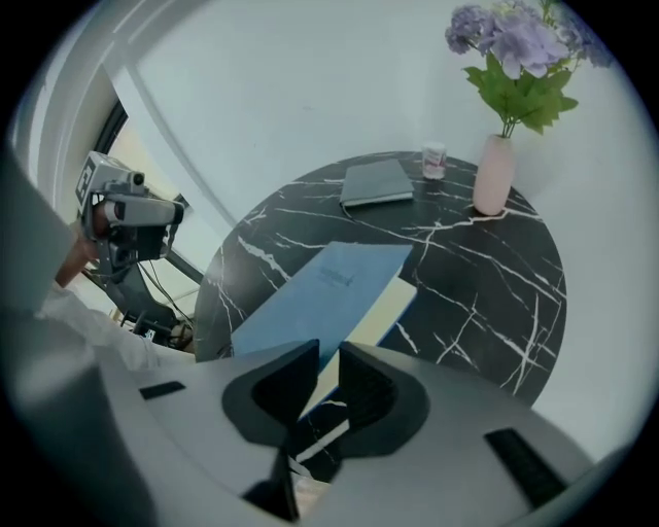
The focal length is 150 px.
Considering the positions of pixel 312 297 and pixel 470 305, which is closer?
pixel 470 305

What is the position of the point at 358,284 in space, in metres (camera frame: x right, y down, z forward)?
(0.033, 0.026, 0.189)

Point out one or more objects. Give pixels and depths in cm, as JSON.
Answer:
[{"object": "small cup", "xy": [432, 160], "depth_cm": 25.9}, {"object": "cream page", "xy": [386, 310], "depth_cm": 16.1}, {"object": "closed grey book", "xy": [376, 182], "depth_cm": 31.8}]

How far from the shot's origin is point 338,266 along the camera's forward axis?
8.67 inches

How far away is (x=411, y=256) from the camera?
0.635ft

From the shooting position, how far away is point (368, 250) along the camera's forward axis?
0.222 m

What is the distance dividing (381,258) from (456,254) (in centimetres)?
10.2

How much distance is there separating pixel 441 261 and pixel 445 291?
0.043 m

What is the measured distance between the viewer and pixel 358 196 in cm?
30.0

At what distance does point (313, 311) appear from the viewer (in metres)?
0.186

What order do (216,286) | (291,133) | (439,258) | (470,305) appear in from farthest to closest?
(291,133)
(216,286)
(439,258)
(470,305)

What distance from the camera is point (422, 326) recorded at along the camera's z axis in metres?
0.139

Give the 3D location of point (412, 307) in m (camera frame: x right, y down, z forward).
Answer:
(0.087, 0.047, 0.154)

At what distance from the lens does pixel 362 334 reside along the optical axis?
15.4 centimetres

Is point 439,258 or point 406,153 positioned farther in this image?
point 406,153

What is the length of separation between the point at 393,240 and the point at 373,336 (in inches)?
5.53

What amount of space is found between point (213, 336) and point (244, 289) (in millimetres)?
100

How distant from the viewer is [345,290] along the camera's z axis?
190 mm
